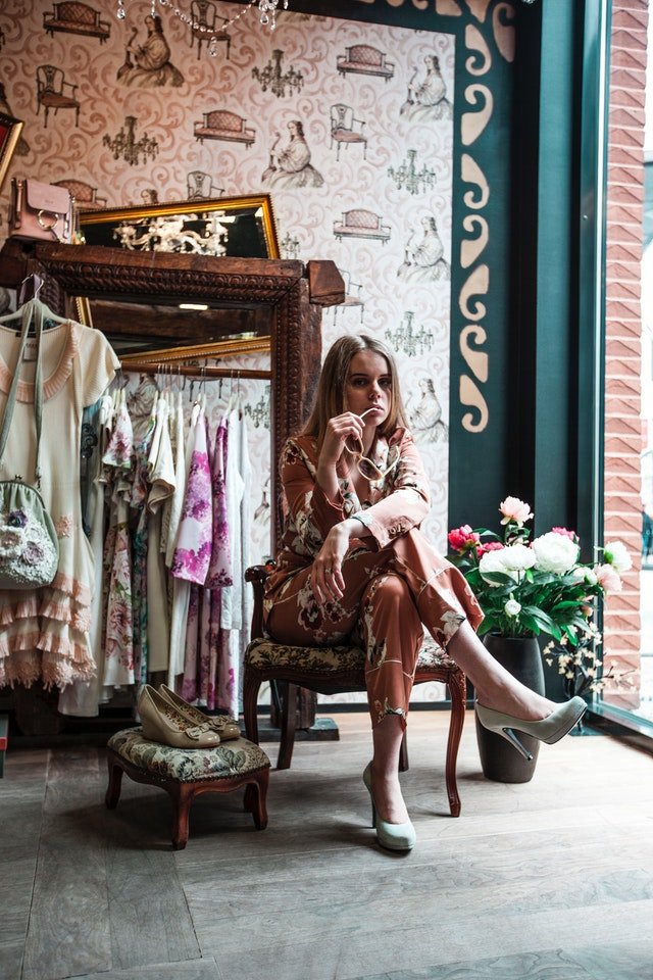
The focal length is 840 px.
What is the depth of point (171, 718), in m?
2.062
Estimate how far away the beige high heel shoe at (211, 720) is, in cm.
214.5
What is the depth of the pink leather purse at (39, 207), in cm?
279.7
